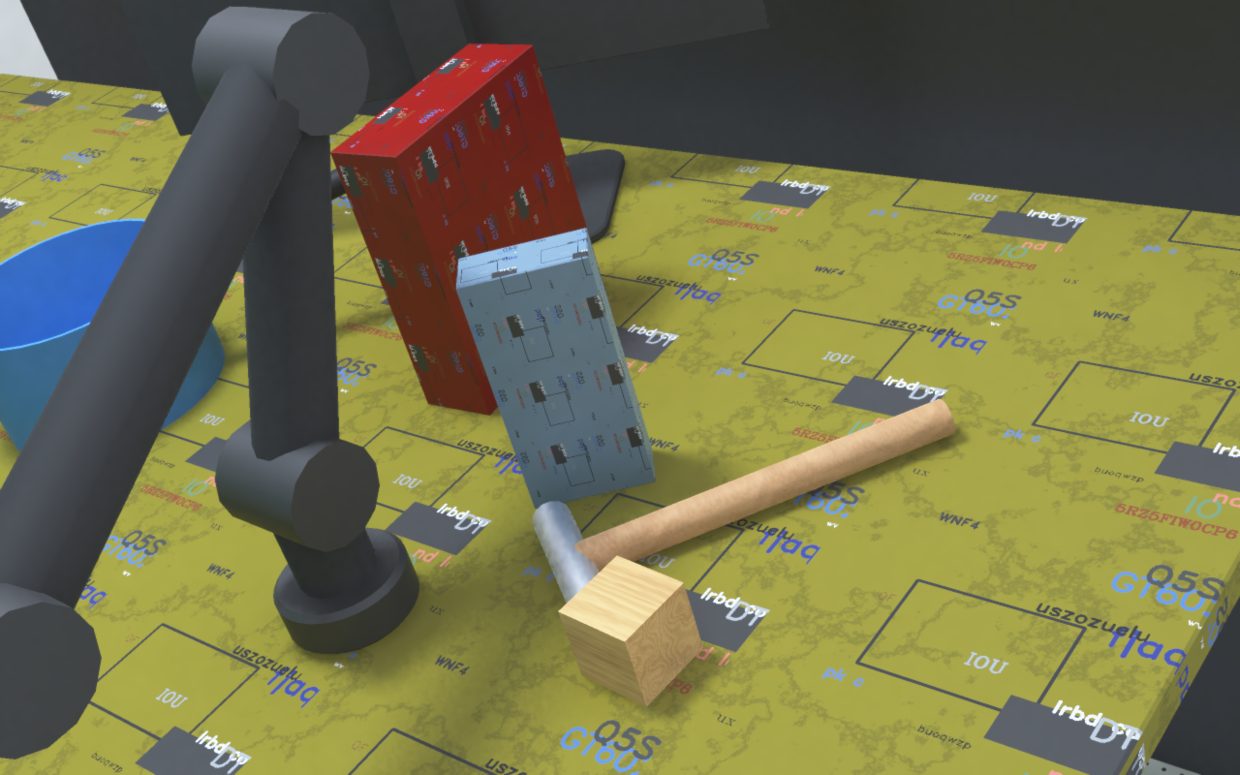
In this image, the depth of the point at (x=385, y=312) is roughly 138cm.
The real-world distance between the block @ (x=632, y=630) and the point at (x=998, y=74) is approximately 67cm.
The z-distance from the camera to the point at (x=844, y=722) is 87cm.
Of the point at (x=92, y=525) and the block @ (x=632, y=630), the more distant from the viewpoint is the block @ (x=632, y=630).
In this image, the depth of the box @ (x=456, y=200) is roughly 114cm.
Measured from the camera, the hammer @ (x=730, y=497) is 102cm away.
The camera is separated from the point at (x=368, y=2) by 136cm.
